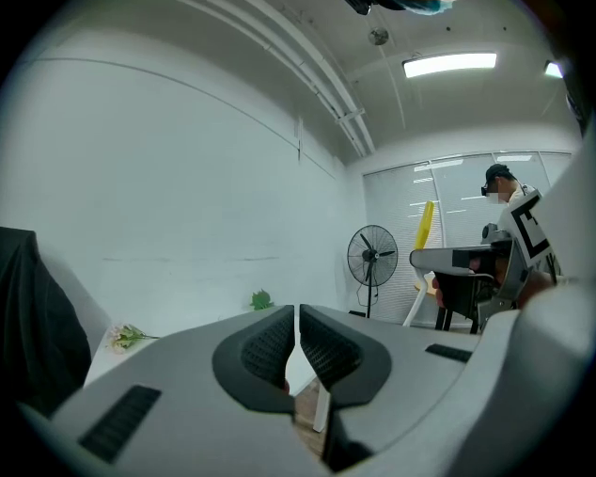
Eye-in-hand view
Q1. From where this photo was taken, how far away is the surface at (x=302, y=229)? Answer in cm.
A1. I'd say 135.5 cm.

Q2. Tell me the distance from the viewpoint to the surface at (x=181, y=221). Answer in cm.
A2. I'd estimate 60.5 cm.

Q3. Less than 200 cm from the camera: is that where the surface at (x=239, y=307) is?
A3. yes

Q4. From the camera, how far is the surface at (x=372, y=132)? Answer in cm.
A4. Roughly 214.0 cm.

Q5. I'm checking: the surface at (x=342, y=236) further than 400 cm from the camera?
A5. no

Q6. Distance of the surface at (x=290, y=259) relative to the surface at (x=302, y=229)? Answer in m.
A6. Looks like 0.328 m.

